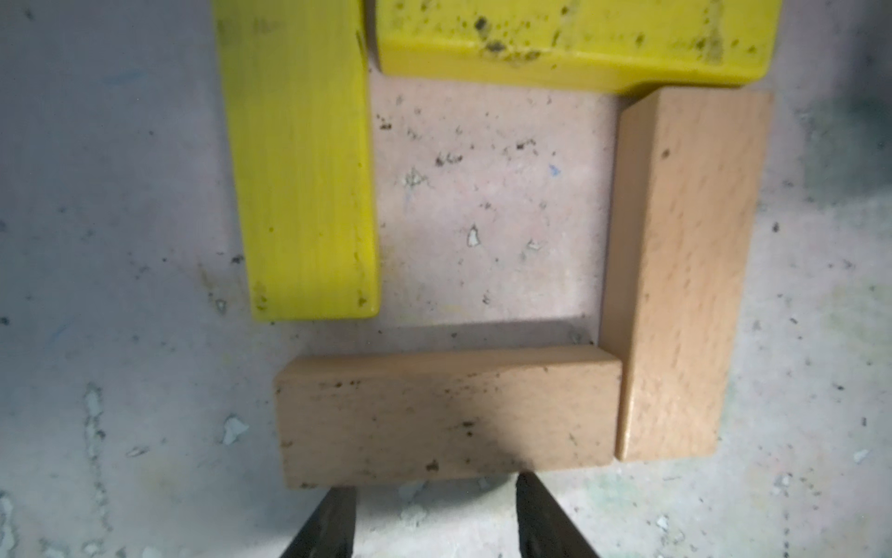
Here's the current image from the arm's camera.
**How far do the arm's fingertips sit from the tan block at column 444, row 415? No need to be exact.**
The fingertips are 0.03 m from the tan block at column 444, row 415.

